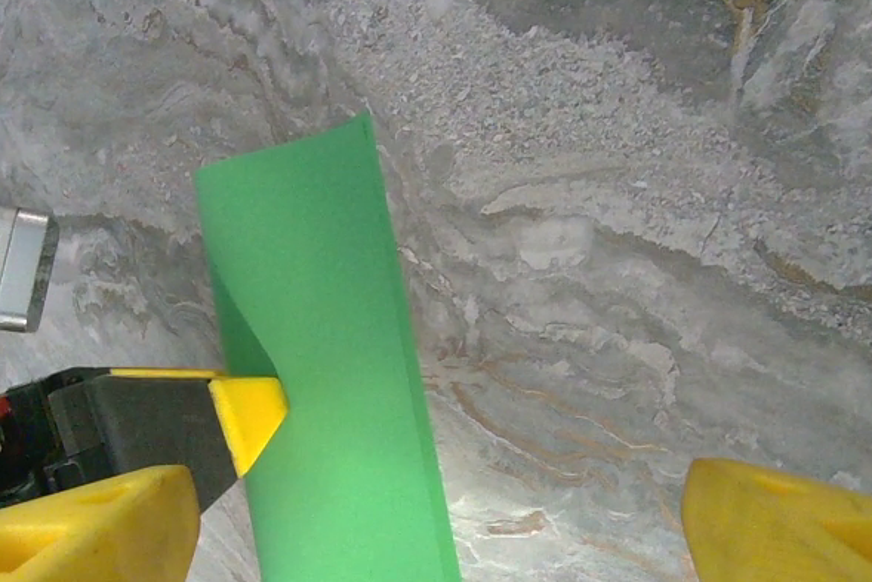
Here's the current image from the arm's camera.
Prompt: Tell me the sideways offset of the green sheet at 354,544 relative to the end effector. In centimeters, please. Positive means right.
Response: -3

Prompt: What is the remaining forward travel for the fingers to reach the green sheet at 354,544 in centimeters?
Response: 10

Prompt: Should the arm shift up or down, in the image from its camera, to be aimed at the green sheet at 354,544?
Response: down

